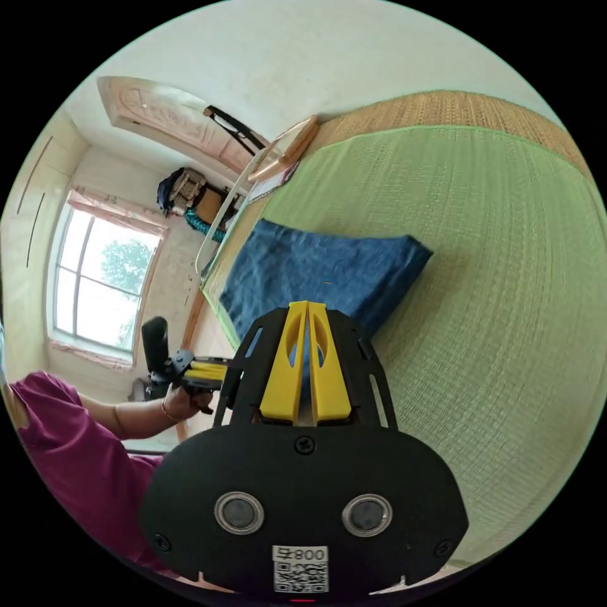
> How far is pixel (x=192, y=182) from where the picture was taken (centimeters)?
roughly 161.9 centimeters
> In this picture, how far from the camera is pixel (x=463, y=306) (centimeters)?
roughly 17.4 centimeters
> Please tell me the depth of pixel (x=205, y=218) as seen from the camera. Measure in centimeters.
roughly 204.9 centimeters
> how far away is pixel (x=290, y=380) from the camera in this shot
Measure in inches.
roughly 2.8 inches
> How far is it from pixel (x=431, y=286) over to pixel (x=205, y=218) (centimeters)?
roughly 270.0 centimeters
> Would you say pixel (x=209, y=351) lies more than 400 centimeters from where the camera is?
no
